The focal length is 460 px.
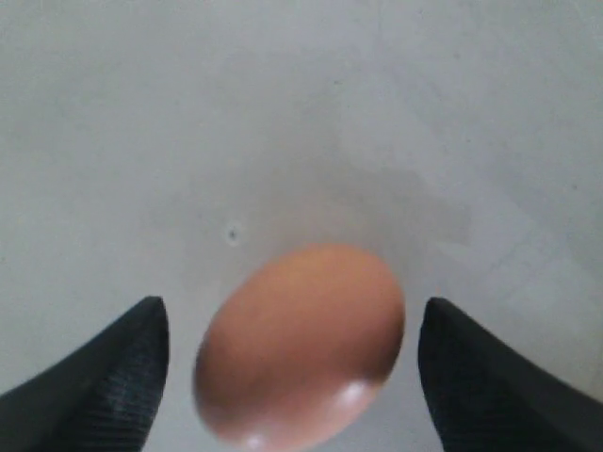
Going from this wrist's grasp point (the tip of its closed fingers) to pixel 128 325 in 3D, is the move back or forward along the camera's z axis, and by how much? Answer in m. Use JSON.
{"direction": "back", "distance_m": 0.021}

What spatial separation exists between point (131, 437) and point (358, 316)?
0.054 meters

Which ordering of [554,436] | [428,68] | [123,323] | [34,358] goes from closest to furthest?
[554,436]
[123,323]
[428,68]
[34,358]

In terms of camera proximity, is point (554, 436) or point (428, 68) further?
point (428, 68)

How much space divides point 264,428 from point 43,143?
0.342 feet

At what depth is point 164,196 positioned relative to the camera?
0.144 m

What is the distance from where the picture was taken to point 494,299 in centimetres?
14.6

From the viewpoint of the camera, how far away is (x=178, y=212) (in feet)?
0.474

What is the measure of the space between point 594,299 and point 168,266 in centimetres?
13.3

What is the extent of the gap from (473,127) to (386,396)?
0.297ft

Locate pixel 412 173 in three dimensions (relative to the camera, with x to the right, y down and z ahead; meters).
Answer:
(0.033, -0.010, 0.139)

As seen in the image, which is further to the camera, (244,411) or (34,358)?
(34,358)

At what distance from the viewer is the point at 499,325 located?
0.483 ft

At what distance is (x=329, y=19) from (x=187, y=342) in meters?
0.110

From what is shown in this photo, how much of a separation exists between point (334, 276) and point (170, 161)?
6.4 centimetres

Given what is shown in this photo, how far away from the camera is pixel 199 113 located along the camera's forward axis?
13.8 centimetres

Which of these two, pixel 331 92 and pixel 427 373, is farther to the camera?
pixel 331 92

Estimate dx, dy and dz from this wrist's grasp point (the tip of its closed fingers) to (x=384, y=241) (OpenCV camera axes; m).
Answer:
(0.027, -0.021, 0.024)

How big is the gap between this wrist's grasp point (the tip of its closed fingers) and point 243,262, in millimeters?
35

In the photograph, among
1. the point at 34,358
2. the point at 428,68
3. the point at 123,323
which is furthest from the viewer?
the point at 34,358

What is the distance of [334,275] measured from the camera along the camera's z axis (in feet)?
0.368

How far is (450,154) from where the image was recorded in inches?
5.41

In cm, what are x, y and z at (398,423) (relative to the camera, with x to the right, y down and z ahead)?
(3.3, 7.2, 15.6)

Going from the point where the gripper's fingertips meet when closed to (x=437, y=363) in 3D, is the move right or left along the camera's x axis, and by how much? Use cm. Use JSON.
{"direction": "right", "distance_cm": 3.2}

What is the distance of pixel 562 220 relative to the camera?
0.140 m

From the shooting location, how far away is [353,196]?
14.1cm

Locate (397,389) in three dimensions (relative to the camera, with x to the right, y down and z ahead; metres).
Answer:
(0.032, 0.060, 0.154)
